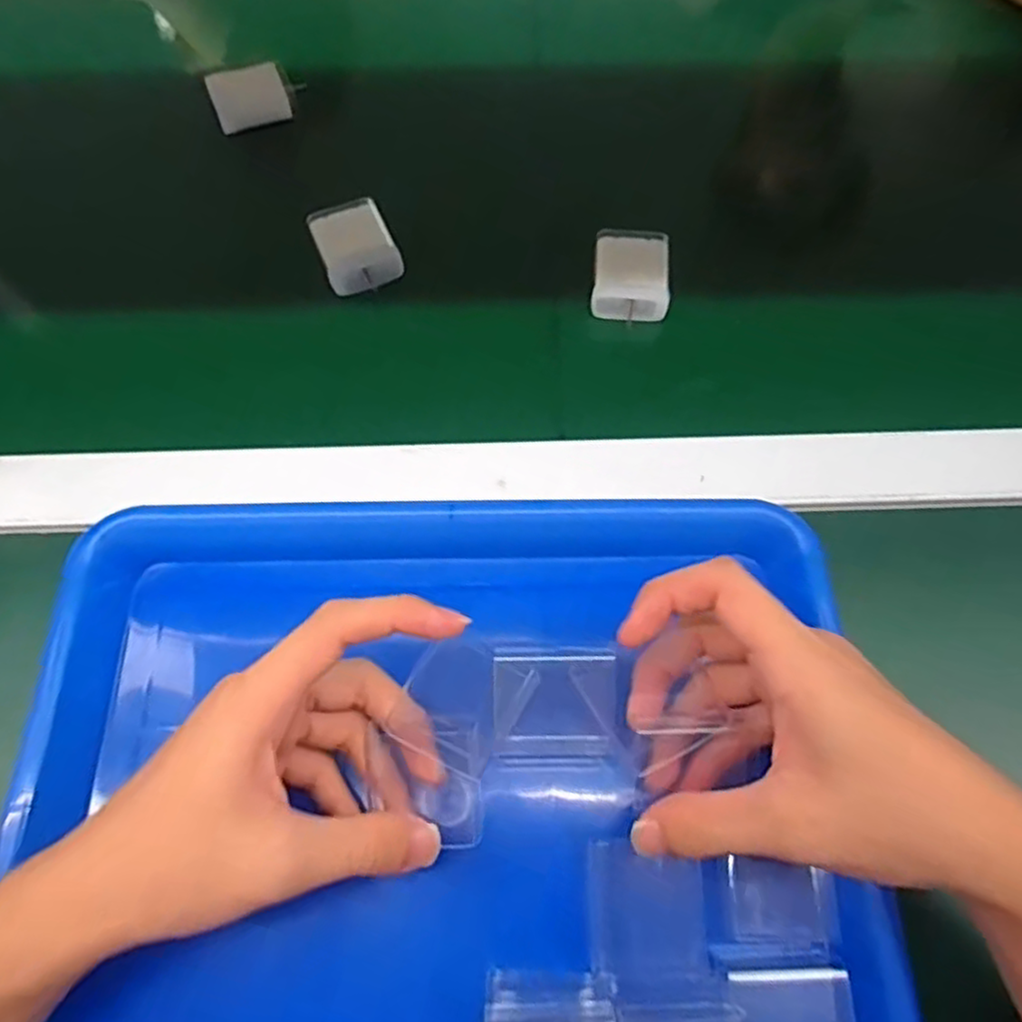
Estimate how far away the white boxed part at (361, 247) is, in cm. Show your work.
Endpoints: (342, 205), (374, 290)
Real size ≈ 5.4 cm
Apparent size = √((374 - 342)² + (290 - 205)²) = 91 px
Focal length ≈ 710 px
Depth = focal length × real size / apparent size = 710 × 5.4 / 91 = 42.1 cm
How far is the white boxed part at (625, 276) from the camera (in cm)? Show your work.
Endpoints: (628, 230), (628, 322)
Real size ≈ 5.3 cm
Apparent size = 322 - 230 = 92 px
Depth = focal length × real size / apparent size = 710 × 5.3 / 92 = 40.9 cm
